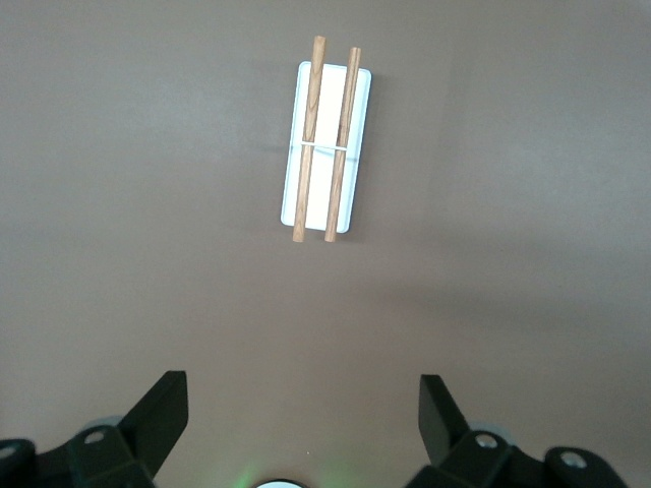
Range to point x=306, y=130?
1. 78.3 in
2. 38.0 in
3. 18.5 in
Answer:
3
What's the distance from my viewpoint to point x=79, y=117?
1. 23.7 in
2. 11.4 in
Answer:
1
How far away from the viewer does point x=127, y=63 sit?
1. 5.8 in
2. 2.9 in
3. 11.6 in
4. 23.0 in
Answer:
4
Distance of point x=309, y=297 from the lens?
1. 25.4 in
2. 74.4 in
3. 14.8 in
4. 43.5 in
Answer:
1
